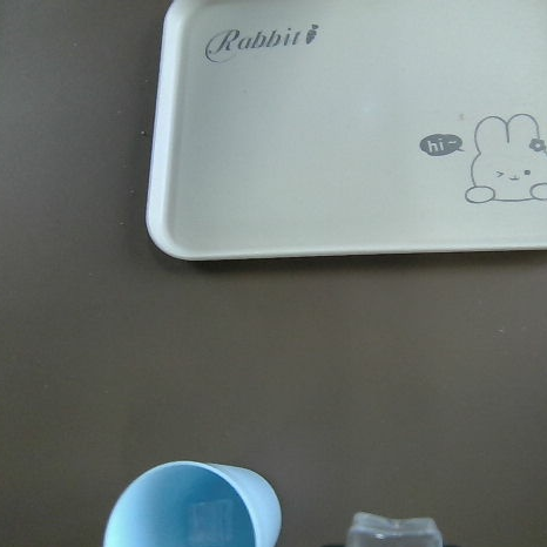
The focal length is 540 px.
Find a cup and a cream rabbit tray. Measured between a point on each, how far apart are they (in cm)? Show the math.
Cup: at (187, 511), depth ~ 31.9 cm
Cream rabbit tray: at (325, 126), depth ~ 38.7 cm
Gap across the image ~ 25.8 cm
Depth gap = 38.7 - 31.9 = 6.8 cm
Distance = sqrt(gap across the image**2 + depth gap**2) = sqrt(25.8**2 + 6.8**2) = 26.7 cm
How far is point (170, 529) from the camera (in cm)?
30.9
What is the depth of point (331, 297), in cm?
35.7
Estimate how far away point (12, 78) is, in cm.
43.3
